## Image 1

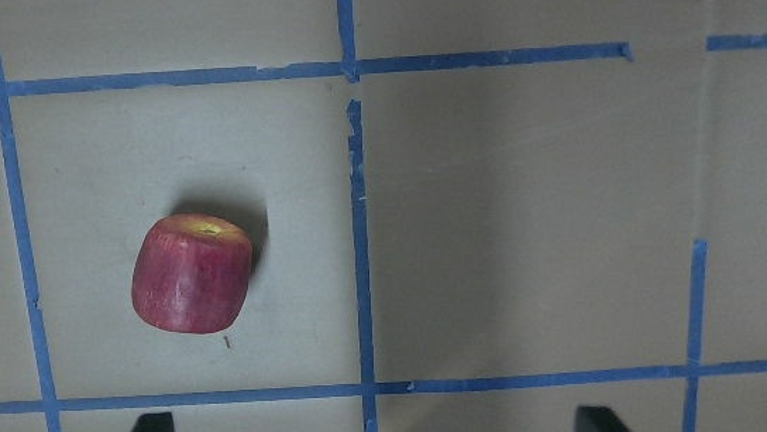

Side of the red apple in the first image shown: left.
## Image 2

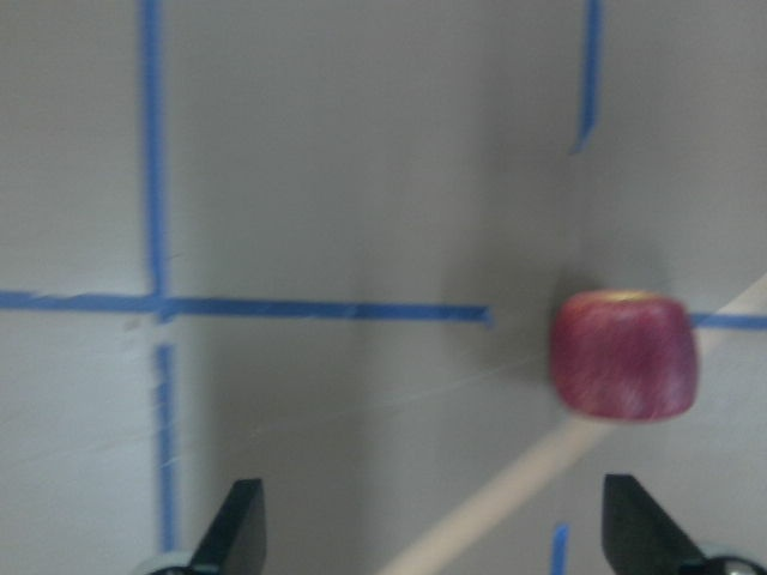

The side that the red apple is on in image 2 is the right.
